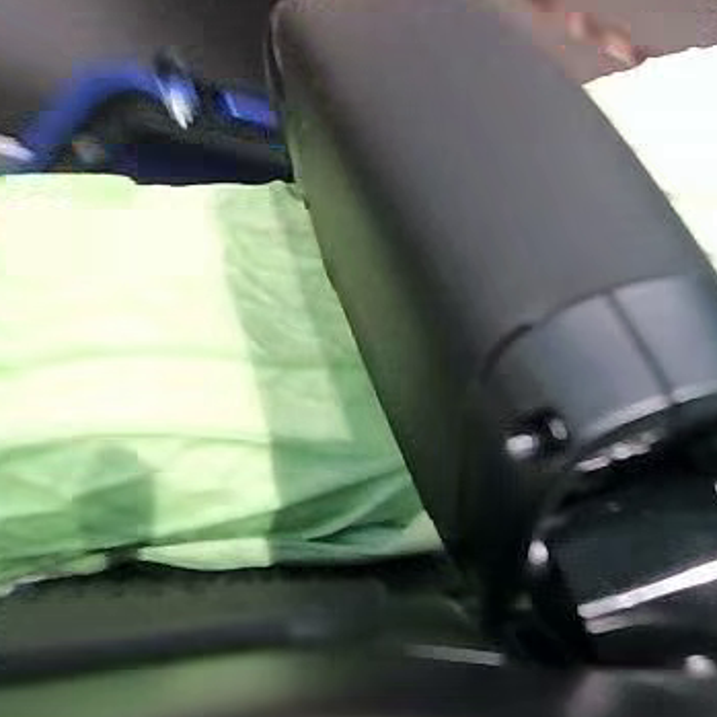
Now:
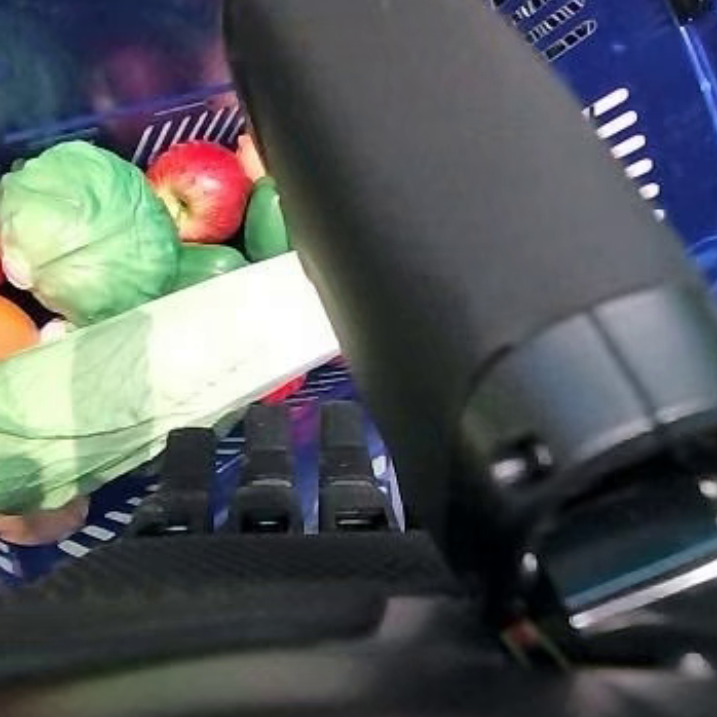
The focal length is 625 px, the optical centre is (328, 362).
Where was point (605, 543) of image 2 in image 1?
on the gripper
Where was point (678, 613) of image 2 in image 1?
on the gripper
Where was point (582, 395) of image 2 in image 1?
moved
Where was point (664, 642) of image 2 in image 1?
on the gripper
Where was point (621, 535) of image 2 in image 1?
on the gripper
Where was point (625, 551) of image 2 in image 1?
on the gripper
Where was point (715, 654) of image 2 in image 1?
on the gripper
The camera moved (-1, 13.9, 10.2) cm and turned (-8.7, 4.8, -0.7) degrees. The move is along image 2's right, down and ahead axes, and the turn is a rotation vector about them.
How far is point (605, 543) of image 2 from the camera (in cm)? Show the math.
In image 1: it moves with the camera, so can't triangulate
Depth by eye ≈ 5.6 cm
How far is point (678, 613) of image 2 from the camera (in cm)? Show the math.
In image 1: it moves with the camera, so can't triangulate
Depth by eye ≈ 5.4 cm
